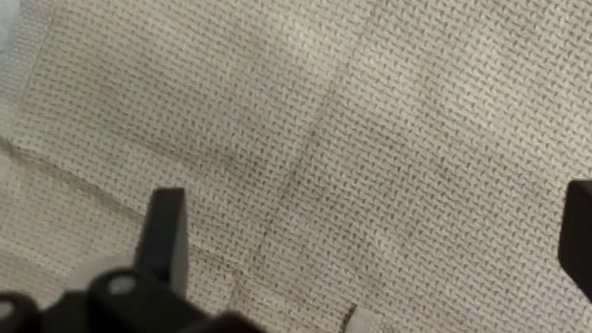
> Depth reading at the towel @ 334,56? Tell me briefly.
It's 33.8 centimeters away.
> Figure out whether the point at 275,100 or the point at 53,325 is nearer the camera. Tell me briefly.
The point at 53,325 is the nearer one.
> What distance separates the point at 117,214 from the camera? Tell me briefly.
Looks like 36.8 centimeters.
> What is the true 3D distance from the point at 71,0 to the towel @ 334,56? Tell me briefly.
About 13.2 centimeters apart.
> Length of the straight line joining the point at 275,100 and the point at 43,160? Tell me briefly.
About 12.6 centimeters.
> I want to know how far the point at 566,30 is from the camera. Tell me briefly.
Looks like 33.1 centimeters.
